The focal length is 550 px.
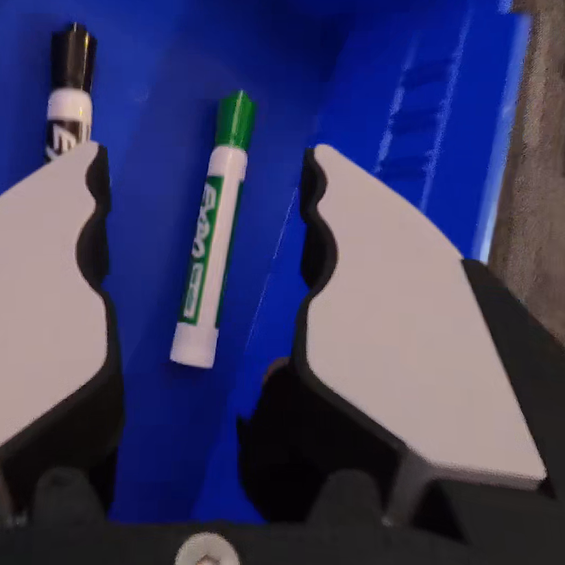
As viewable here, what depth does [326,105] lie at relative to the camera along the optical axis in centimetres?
28.5

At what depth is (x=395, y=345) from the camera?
0.270ft

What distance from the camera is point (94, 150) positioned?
0.366 feet

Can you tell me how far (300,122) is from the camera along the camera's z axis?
27.8 cm

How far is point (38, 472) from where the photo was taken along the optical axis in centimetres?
6.8

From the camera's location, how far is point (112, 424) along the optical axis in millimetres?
77

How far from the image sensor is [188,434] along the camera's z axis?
24.6cm

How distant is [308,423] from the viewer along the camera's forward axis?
7.9cm

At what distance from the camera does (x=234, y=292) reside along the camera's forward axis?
0.843 ft
